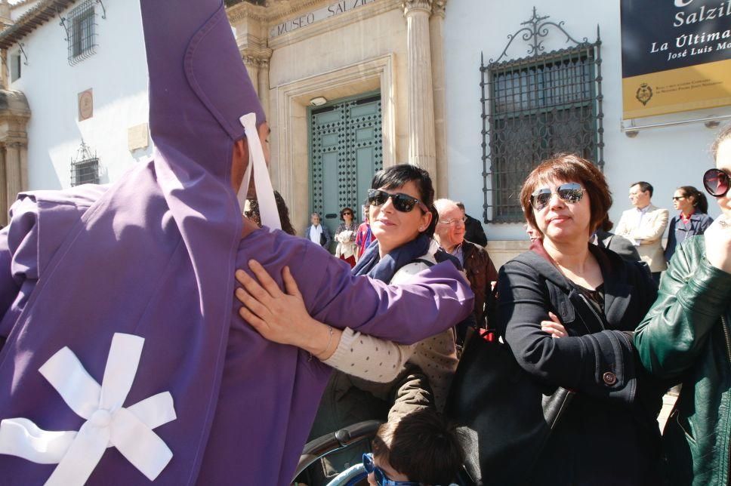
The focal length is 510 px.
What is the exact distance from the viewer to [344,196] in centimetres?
931

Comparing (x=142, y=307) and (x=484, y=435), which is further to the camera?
(x=484, y=435)

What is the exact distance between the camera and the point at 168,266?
1052 millimetres

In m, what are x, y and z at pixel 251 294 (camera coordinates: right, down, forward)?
(-0.25, 0.12, 1.15)

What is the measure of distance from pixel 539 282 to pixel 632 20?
5.92m

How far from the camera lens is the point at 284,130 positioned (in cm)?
951

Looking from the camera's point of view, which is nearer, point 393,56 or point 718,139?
point 718,139

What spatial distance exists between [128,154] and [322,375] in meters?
13.4

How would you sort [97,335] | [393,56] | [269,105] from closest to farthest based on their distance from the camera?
[97,335] → [393,56] → [269,105]

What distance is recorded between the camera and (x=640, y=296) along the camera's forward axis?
1701 mm

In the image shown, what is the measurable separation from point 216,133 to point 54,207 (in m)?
0.36

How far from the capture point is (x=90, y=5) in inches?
556

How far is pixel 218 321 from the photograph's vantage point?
1.05 meters

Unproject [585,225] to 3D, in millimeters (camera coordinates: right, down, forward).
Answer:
(767, -62, 1783)

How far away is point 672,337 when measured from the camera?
1.37 m

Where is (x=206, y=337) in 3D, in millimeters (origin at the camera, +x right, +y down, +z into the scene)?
(-317, 189, 1021)

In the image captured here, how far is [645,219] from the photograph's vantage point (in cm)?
566

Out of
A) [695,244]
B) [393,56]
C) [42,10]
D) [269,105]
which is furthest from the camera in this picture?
[42,10]

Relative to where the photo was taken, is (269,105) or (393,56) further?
(269,105)

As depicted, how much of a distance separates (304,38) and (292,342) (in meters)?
9.01

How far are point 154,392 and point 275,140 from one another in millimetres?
8983

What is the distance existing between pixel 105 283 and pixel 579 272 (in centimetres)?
147

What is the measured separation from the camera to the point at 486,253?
4316 millimetres
